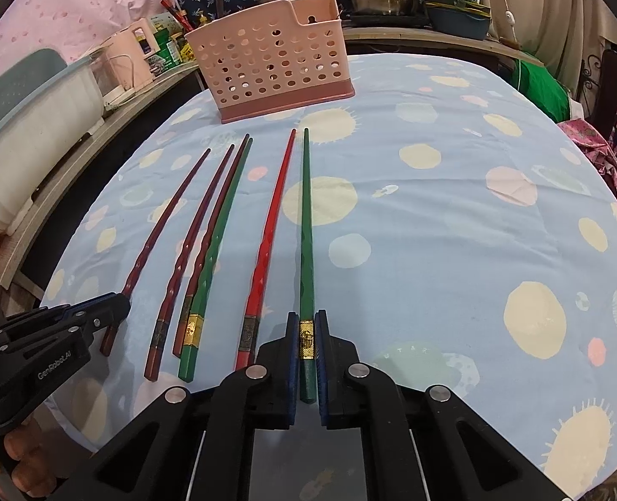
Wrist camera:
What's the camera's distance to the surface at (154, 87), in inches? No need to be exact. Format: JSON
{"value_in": 18}
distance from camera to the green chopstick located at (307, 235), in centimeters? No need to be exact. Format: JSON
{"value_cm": 16}
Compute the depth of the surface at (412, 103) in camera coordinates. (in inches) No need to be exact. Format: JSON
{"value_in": 10}
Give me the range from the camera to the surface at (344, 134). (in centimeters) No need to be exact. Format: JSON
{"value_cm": 23}
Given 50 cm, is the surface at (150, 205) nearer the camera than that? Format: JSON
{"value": true}
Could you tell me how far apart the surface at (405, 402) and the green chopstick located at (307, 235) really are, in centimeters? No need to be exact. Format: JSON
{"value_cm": 12}
